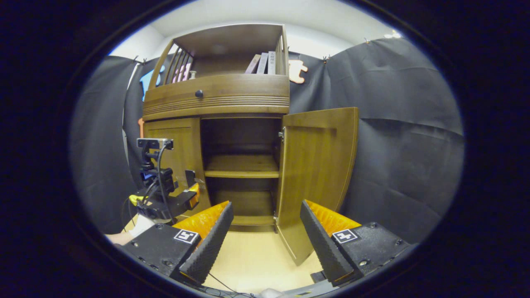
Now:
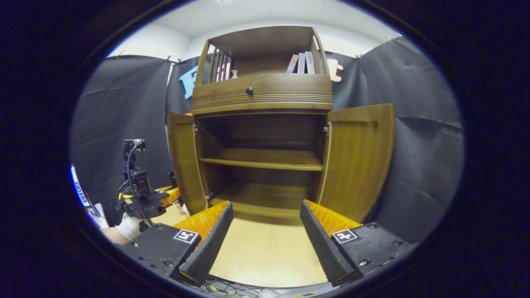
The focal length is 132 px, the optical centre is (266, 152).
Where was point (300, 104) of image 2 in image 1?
[253, 108]
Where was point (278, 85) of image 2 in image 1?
[230, 87]
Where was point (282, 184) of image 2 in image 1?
[241, 190]
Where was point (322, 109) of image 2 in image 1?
[277, 112]
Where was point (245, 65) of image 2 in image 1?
[205, 66]
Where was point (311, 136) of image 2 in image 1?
[270, 140]
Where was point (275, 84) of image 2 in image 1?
[228, 86]
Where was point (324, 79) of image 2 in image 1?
[282, 80]
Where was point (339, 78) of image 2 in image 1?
[302, 80]
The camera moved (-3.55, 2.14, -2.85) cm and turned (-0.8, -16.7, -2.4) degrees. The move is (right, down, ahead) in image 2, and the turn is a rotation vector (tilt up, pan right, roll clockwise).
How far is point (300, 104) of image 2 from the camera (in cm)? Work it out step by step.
In image 1: (253, 108)
Lens distortion: too large to triangulate
Depth by eye ≈ 40.3 cm
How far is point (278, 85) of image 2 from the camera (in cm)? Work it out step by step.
In image 1: (230, 87)
Lens distortion: too large to triangulate
Depth by eye ≈ 40.6 cm
